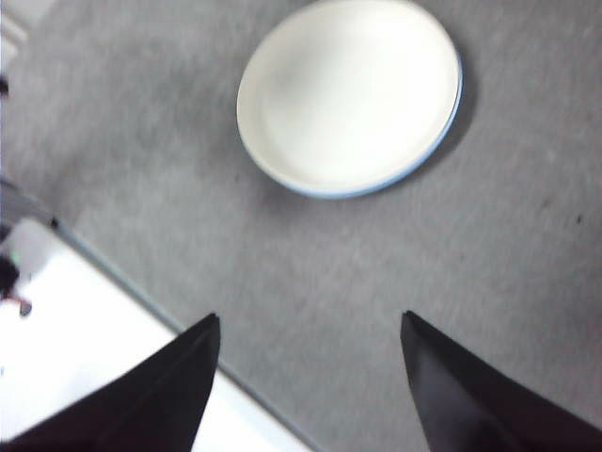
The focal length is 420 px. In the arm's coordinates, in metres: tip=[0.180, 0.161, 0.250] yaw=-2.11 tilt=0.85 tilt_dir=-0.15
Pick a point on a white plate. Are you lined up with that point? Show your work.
White plate: at (350, 89)
Spot straight below the gripper: (427, 375)
Gap right in the picture ~ -0.045 m
Gap up in the picture ~ 0.261 m
Picture right, in the arm's axes = (cos(yaw), sin(yaw)) = (cos(-2.11), sin(-2.11)) = (-0.513, -0.858)
Picture up, in the arm's axes = (-sin(yaw), cos(yaw)) = (0.858, -0.513)
Move = gap right * picture right + gap up * picture up = -0.045 * (-0.513, -0.858) + 0.261 * (0.858, -0.513) = (0.247, -0.095) m
Goal = tip + move = (0.180, 0.161) + (0.247, -0.095) = (0.427, 0.066) m
Length of the move = sqrt(0.247**2 + (-0.095)**2) = 0.265 m
Lined up (within 0.02 m)? 0.265 >= 0.02, so no
